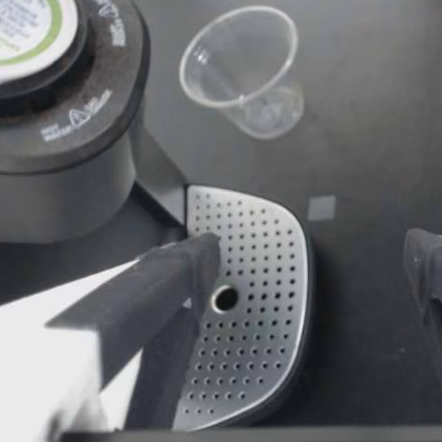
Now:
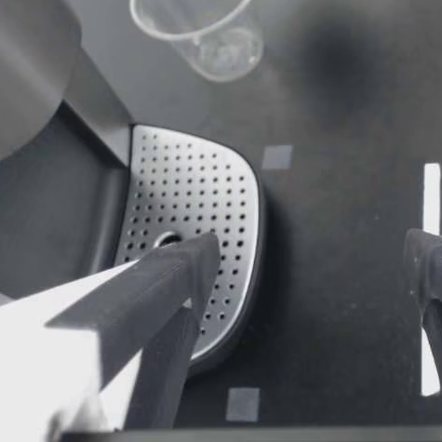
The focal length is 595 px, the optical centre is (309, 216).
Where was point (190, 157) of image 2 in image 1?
[241, 214]
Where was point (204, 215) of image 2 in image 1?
[256, 268]
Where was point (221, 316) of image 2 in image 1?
[278, 365]
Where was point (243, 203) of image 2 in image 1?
[292, 255]
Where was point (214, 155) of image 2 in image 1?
[263, 211]
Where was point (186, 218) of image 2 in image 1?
[240, 272]
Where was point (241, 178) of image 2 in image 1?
[289, 231]
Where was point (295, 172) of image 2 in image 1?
[340, 222]
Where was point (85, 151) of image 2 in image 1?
[145, 214]
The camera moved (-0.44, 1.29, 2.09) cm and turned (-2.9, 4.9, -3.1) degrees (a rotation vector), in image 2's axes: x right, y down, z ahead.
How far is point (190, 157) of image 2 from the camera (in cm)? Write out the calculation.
Match in image 1: (241, 214)
Lens distortion: small
Without the rotation = (241, 214) rotated by (2.9, -4.9, 3.1) degrees = (190, 178)
Parallax in y = 178 - 157 = 21 px
Pixels from centre = 178 - 216 = -38 px
Depth = (focal length * move down - pixels from centre * move ahead) / parallax = (595 * 1.29 - (-38) * 2.09) / 21 = (767.55 - (-79.42)) / 21 = 846.97 / 21 = 40.3 cm
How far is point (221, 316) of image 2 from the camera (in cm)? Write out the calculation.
Match in image 1: (278, 365)
Lens distortion: small
Without the rotation = (278, 365) rotated by (2.9, -4.9, 3.1) degrees = (220, 331)
Parallax in y = 331 - 316 = 15 px
Pixels from centre = 331 - 216 = 115 px
Depth = (focal length * move down - pixels from centre * move ahead) / parallax = (595 * 1.29 - 115 * 2.09) / 15 = (767.55 - 240.35) / 15 = 527.2 / 15 = 35.1 cm
